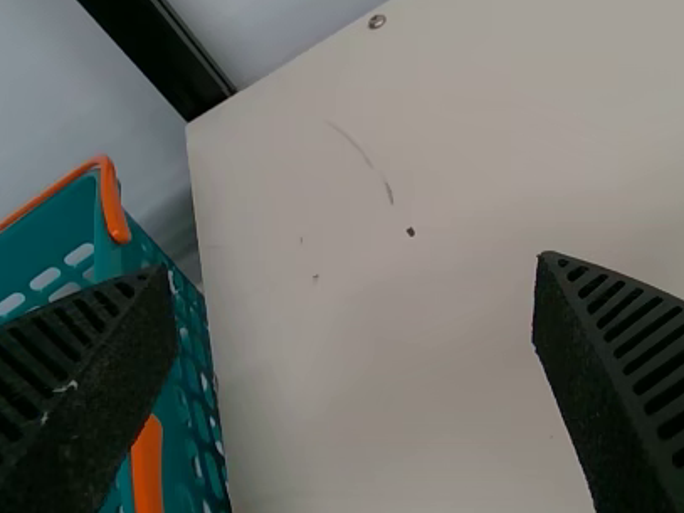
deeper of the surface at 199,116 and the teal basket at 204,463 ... the surface at 199,116
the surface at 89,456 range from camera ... 10cm
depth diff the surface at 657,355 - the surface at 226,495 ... -23cm
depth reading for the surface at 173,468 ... 27cm
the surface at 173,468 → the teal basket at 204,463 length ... 4cm
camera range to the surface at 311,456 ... 31cm
